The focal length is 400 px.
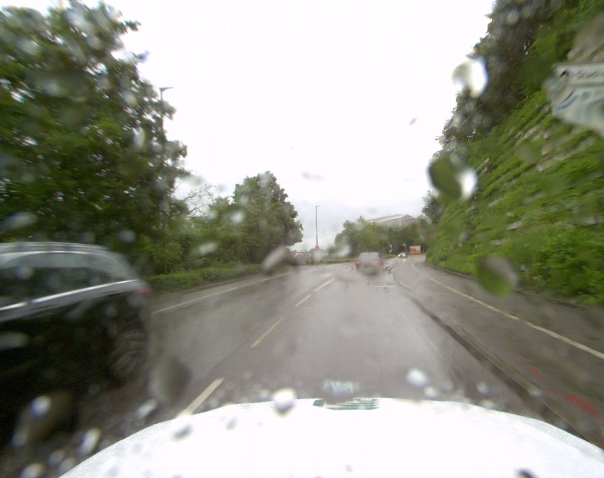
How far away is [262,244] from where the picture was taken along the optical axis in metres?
28.1

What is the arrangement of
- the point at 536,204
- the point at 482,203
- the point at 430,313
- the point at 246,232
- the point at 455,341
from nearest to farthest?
the point at 455,341 → the point at 430,313 → the point at 536,204 → the point at 482,203 → the point at 246,232

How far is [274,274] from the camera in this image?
27027mm

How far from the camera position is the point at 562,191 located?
1063 cm

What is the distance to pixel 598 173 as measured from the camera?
9.37 m

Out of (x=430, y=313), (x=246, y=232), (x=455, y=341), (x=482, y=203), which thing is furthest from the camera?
(x=246, y=232)

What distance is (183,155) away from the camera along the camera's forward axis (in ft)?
42.9

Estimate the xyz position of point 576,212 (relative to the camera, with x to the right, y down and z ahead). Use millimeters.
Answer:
(7116, -685, 9721)

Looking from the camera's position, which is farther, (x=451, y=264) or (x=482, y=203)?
(x=482, y=203)

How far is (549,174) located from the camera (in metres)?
11.6

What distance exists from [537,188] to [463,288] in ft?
13.3

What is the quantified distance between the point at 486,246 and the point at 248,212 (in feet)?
51.6

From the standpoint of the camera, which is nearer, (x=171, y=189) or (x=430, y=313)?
(x=430, y=313)

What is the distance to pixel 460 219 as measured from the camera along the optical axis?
2580 cm

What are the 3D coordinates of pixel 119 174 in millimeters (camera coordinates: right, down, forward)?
(-4225, -1482, 9885)

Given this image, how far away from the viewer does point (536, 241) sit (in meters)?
9.98

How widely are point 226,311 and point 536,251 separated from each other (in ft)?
27.0

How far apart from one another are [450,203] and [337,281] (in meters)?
18.4

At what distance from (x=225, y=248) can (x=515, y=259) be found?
16269mm

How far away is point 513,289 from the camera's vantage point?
10.6m

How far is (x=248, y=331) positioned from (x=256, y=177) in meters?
31.5

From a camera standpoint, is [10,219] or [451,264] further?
[451,264]

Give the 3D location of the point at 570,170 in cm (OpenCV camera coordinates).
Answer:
(731, -183, 1025)
